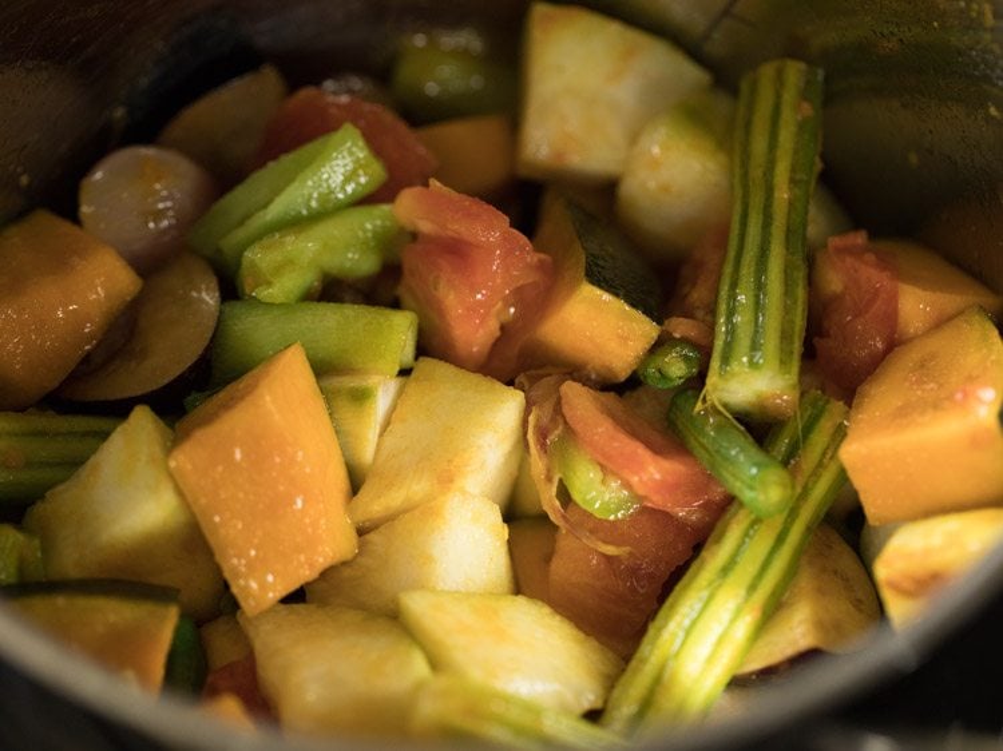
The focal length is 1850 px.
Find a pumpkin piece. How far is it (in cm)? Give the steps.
Position in the image: (266, 480)
Endpoints: (256, 368), (277, 600)
Size in pixels = √((277 − 256)² + (600 − 368)²) = 233 px
Real size ≈ 3.6 cm
Distance from the camera = focal length × real size ÷ size in pixels = 1850 × 3.6 ÷ 233 = 28.6 cm
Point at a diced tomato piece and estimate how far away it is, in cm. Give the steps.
Position in the image: (466, 273)
Endpoints: (432, 181), (484, 365)
Size in pixels = √((484 − 432)² + (365 − 181)²) = 191 px
Real size ≈ 3.2 cm
Distance from the camera = focal length × real size ÷ size in pixels = 1850 × 3.2 ÷ 191 = 31.0 cm
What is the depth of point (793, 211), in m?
0.31
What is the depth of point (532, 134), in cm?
33.8
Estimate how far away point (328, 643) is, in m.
0.27
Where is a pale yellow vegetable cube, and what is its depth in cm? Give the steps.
Position in the image: (512, 646)
Endpoints: (400, 606), (611, 683)
Size in pixels = √((611 − 400)² + (683 − 606)²) = 225 px
Real size ≈ 3.3 cm
Distance from the camera = focal length × real size ÷ size in pixels = 1850 × 3.3 ÷ 225 = 27.1 cm
